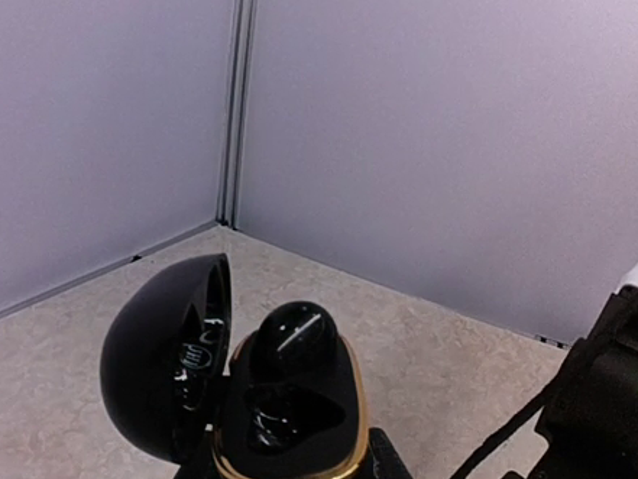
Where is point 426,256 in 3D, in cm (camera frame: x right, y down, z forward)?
(18.5, 3.1, 87.5)

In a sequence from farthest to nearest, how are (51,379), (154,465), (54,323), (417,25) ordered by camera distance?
1. (417,25)
2. (54,323)
3. (51,379)
4. (154,465)

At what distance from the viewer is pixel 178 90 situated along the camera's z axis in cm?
81.5

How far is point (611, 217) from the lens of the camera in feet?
2.323

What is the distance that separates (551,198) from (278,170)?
49.8cm

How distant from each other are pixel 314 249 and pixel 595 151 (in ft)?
1.755

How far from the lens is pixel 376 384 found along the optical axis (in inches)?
23.74

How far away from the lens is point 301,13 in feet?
2.756

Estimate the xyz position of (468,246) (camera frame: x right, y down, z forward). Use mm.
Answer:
(250, 14, 835)

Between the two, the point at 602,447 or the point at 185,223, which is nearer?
the point at 602,447

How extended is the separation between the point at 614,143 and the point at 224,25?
0.690m

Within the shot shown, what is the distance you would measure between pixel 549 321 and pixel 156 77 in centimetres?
76.3

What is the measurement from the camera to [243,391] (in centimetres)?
7.9

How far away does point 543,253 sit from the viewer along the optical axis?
777 millimetres

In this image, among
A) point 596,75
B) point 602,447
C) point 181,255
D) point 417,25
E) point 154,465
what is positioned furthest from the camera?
point 181,255

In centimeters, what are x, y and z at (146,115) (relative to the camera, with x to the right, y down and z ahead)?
(-27.4, -19.7, 76.6)

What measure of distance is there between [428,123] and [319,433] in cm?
78.0

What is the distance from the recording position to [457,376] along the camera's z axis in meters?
0.631

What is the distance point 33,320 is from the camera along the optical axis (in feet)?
1.955

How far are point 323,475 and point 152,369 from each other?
0.035 metres

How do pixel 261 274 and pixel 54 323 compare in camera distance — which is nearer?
pixel 54 323

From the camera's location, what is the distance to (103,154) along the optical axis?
71.5 cm
